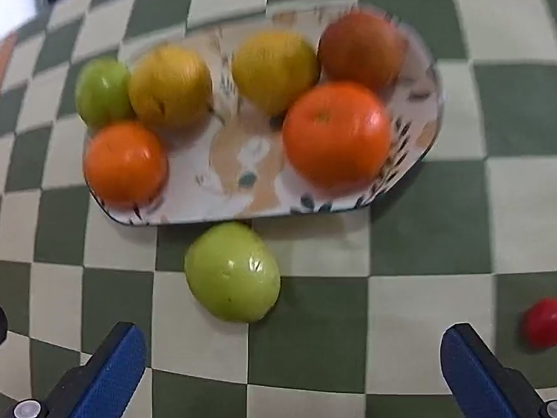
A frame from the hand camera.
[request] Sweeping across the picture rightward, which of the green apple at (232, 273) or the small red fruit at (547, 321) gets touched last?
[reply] the small red fruit
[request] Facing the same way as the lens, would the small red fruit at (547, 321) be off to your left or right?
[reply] right
